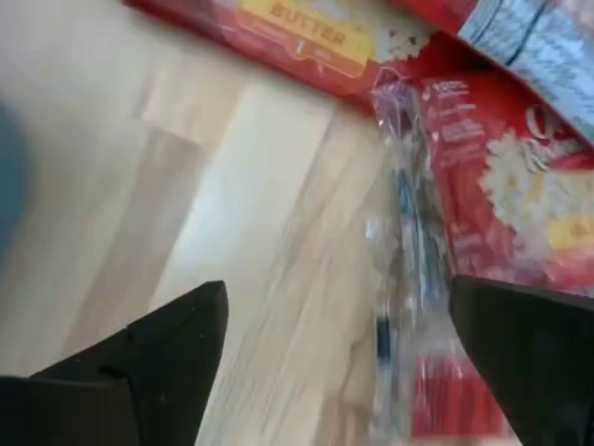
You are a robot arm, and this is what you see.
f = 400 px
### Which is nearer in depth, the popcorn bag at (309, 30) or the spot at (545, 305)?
spot at (545, 305)

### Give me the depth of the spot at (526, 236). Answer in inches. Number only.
7.2

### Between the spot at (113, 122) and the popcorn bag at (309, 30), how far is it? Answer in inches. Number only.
4.0

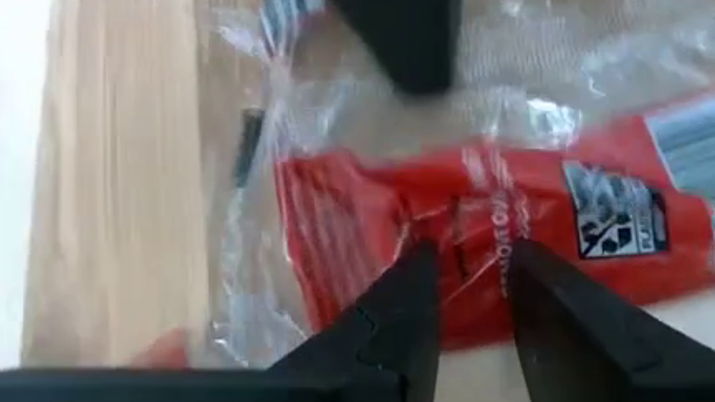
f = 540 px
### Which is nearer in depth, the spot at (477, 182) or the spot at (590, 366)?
spot at (590, 366)

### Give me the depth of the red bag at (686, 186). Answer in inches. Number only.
4.2

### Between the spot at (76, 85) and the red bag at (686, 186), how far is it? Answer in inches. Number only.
6.4

